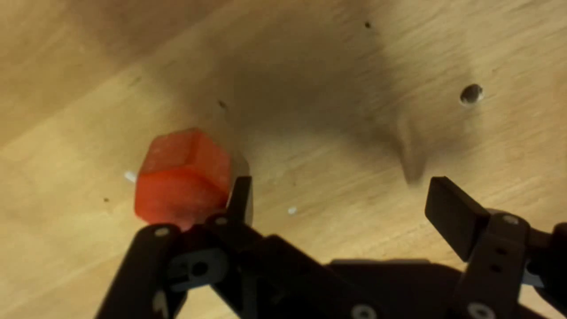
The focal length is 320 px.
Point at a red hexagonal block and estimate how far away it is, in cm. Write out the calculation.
Position in the image: (181, 179)
Edge pixels: (140, 168), (231, 188)
Apparent size = sqrt((231 - 140)**2 + (188 - 168)**2) = 93 px
Physical size ~ 3.6 cm
Distance = focal length * physical size / apparent size = 320 * 3.6 / 93 = 12.4 cm
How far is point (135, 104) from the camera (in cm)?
12.9
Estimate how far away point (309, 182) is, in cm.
16.3
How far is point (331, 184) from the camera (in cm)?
16.5
